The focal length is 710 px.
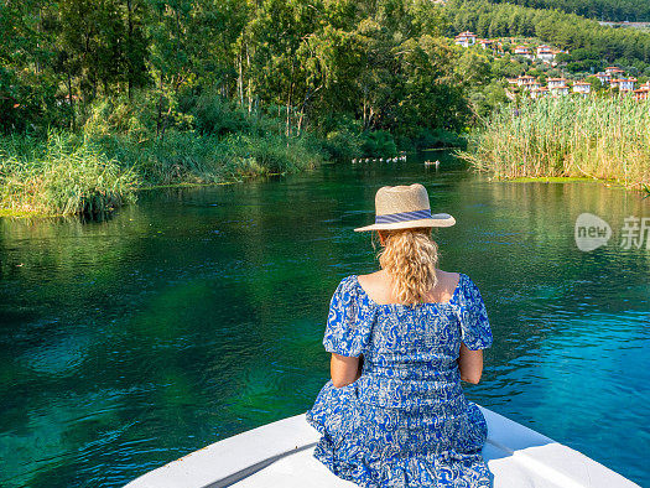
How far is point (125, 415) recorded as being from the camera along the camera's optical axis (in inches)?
197

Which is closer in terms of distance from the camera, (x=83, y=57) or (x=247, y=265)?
(x=247, y=265)

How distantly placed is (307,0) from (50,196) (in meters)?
21.4

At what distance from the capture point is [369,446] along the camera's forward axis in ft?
9.03

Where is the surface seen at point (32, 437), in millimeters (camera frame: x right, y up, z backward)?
(-1907, -1265, -4718)

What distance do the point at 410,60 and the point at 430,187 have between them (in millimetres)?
24590

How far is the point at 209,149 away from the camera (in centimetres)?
2405

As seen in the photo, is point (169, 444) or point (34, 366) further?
point (34, 366)

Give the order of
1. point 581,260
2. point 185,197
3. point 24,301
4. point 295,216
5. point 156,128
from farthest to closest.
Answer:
1. point 156,128
2. point 185,197
3. point 295,216
4. point 581,260
5. point 24,301

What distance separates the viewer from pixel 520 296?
7744 mm

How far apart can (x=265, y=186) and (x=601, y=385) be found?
1708 cm

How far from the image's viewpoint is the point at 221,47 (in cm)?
2899

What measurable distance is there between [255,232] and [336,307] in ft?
32.6

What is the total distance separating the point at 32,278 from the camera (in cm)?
917

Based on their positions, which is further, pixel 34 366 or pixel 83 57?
pixel 83 57

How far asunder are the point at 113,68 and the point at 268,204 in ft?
40.2

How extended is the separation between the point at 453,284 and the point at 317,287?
5.69m

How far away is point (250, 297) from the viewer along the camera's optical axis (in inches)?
316

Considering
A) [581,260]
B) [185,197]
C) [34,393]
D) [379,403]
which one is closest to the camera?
[379,403]

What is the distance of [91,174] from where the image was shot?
50.1 feet

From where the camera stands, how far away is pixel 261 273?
9.26 metres

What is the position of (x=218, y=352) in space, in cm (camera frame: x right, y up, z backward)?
(-93, -95, -626)

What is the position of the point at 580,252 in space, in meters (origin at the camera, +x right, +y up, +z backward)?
(3.70, -0.12, -10.09)
